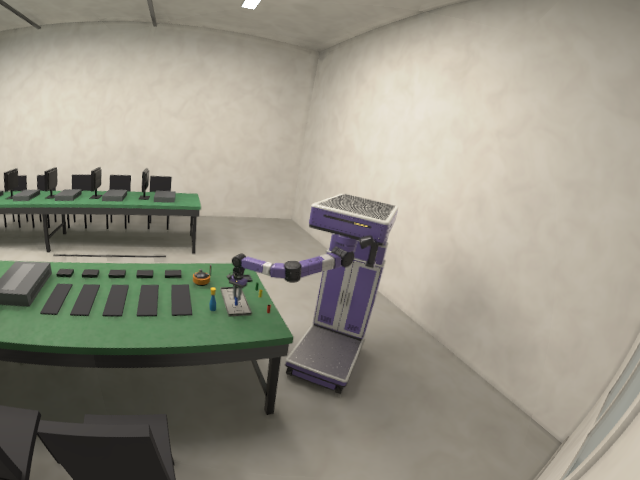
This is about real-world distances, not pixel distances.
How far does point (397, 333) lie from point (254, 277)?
1800mm

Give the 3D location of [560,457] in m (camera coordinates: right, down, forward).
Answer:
(1.542, 1.394, 1.121)

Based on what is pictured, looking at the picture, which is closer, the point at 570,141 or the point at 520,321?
the point at 570,141

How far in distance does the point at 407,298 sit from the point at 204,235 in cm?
354.3

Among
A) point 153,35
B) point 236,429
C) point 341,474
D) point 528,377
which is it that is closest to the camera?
point 341,474

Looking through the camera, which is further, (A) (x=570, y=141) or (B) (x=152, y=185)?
(B) (x=152, y=185)

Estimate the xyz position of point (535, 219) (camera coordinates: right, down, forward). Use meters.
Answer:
(1.867, -0.178, 2.146)

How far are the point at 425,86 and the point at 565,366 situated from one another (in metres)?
3.404

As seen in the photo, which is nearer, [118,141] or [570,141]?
[570,141]

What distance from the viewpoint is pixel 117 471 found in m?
0.696

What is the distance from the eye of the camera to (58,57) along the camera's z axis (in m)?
3.539

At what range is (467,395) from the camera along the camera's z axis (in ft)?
7.481

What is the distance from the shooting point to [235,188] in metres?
6.266

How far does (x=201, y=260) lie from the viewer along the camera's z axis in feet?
13.417

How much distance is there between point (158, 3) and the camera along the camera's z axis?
3392mm

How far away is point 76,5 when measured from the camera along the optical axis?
2.762m

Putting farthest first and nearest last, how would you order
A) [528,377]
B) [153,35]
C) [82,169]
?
[82,169] > [153,35] > [528,377]

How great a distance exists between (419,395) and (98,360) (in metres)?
2.396

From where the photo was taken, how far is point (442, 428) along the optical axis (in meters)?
1.905

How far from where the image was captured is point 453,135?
2952mm

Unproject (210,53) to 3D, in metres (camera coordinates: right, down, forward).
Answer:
(-2.201, -3.749, 4.980)

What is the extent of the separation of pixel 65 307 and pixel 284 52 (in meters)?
6.197

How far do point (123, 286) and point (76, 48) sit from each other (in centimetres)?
567.1
